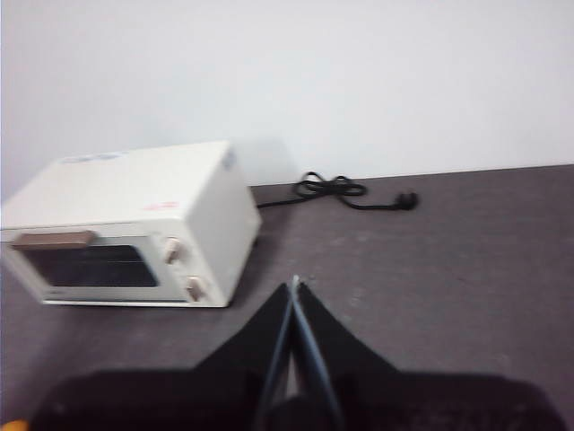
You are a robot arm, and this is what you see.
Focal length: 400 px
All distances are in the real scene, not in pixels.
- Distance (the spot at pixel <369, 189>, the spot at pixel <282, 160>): 191 mm
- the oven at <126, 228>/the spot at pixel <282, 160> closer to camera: the oven at <126, 228>
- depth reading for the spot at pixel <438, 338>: 530 mm
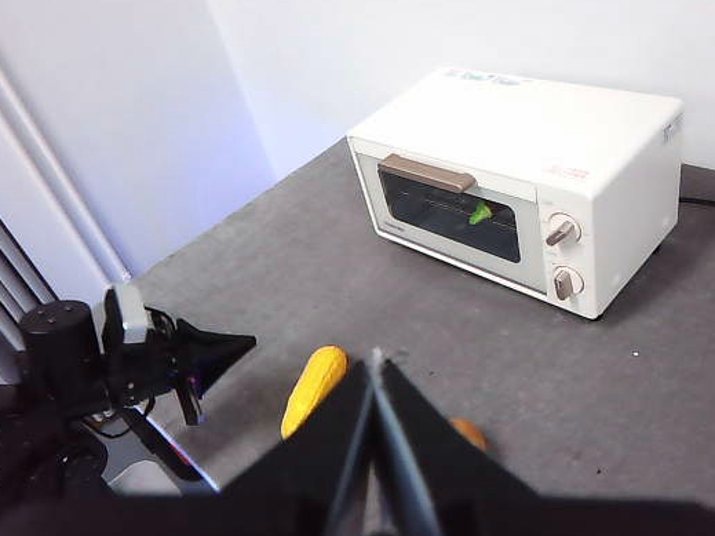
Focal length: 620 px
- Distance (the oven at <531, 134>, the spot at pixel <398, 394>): 647 mm
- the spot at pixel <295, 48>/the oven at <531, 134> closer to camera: the oven at <531, 134>
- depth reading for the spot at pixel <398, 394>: 110 mm
